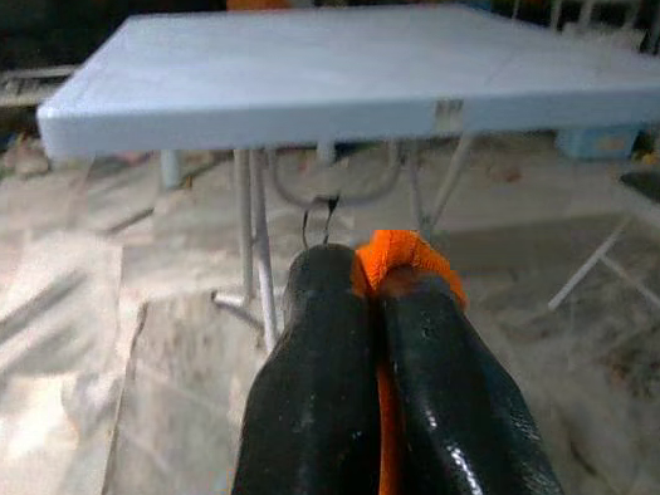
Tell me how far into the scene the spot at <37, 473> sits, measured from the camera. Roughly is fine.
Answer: Approx. 96 centimeters.
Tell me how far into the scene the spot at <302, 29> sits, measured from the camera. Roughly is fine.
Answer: Approx. 89 centimeters.
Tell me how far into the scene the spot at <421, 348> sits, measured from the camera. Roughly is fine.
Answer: Approx. 7 centimeters.
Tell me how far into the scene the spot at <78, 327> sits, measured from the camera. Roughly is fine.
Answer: Approx. 131 centimeters.
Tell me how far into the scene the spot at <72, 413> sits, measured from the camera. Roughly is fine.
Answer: Approx. 108 centimeters.
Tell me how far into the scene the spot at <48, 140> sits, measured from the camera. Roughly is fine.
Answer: Approx. 45 centimeters.
